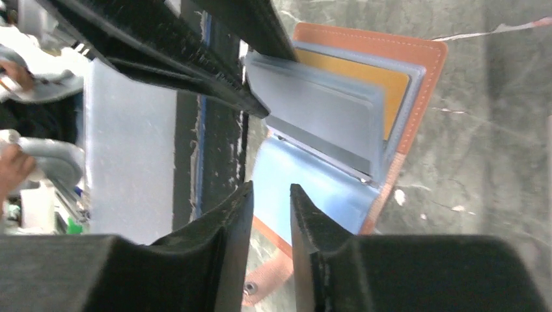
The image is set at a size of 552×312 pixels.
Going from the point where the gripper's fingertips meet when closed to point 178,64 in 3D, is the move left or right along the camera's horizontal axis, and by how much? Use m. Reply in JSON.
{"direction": "left", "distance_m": 0.034}

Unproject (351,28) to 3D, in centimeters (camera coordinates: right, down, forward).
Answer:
(4.4, -7.9, 17.6)

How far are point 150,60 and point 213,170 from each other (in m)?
0.162

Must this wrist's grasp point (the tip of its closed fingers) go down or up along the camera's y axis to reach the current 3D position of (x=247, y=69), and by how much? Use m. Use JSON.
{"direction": "up", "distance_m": 0.067}

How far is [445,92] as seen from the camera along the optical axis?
0.141 m

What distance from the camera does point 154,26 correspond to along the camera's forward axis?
3.81 inches

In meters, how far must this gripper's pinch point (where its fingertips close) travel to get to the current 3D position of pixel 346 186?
0.050

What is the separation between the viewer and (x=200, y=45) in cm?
11.3

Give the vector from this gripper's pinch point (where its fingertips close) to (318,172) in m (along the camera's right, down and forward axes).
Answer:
(0.030, -0.007, 0.034)

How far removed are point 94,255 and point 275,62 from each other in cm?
13.5

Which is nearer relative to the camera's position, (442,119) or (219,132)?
(442,119)

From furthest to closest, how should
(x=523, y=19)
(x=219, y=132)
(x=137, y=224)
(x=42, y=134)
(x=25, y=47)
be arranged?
(x=42, y=134)
(x=25, y=47)
(x=137, y=224)
(x=219, y=132)
(x=523, y=19)

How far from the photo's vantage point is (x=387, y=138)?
0.497 ft

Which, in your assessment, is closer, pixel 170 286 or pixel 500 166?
pixel 170 286

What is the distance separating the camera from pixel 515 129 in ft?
0.402

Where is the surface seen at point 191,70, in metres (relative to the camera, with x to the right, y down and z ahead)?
(-0.037, -0.034, 0.115)

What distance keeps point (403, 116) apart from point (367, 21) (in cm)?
6.6

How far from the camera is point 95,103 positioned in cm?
56.6

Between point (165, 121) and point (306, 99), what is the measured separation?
255 mm

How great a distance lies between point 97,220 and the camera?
565 millimetres

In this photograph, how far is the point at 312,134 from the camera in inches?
6.35

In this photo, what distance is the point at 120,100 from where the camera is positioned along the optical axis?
463 mm

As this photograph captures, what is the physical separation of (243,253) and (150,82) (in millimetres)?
102

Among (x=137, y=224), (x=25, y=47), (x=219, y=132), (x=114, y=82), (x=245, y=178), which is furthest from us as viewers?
(x=25, y=47)

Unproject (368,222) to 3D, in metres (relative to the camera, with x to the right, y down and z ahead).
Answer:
(0.050, 0.039, 0.163)

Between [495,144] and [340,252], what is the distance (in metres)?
0.127

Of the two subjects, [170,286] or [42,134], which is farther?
[42,134]
